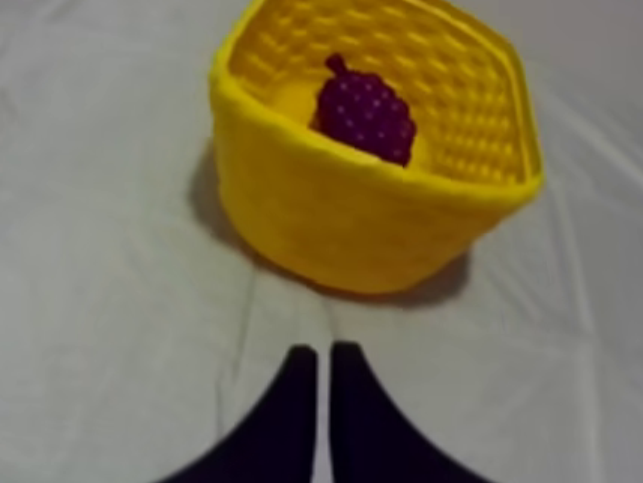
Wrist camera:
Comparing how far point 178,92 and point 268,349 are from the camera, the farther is point 178,92.
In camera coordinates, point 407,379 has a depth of 310 mm.
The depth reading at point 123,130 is 367 mm.
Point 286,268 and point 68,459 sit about 156 mm from each other.
